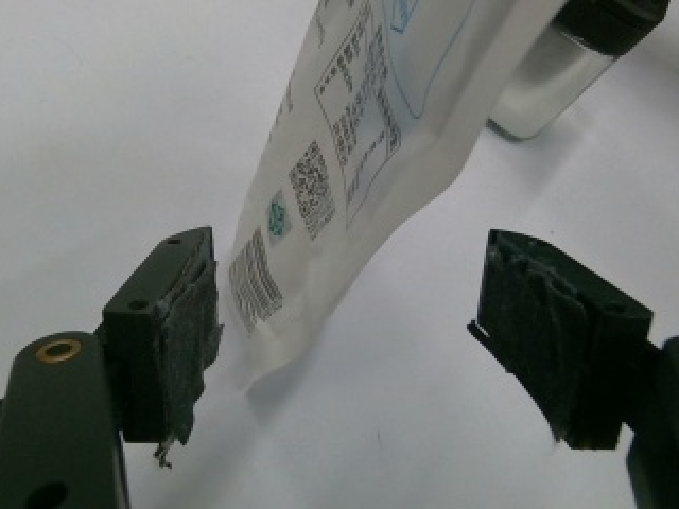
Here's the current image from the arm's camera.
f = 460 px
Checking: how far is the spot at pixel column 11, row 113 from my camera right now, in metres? 0.176 m
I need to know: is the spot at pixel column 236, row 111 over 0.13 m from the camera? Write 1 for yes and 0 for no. 1
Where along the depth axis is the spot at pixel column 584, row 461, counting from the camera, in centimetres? 19.3 cm
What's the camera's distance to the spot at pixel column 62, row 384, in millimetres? 60 mm
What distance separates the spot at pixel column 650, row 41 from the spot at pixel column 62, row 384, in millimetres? 532 mm
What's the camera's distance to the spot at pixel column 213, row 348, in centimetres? 10.3 cm
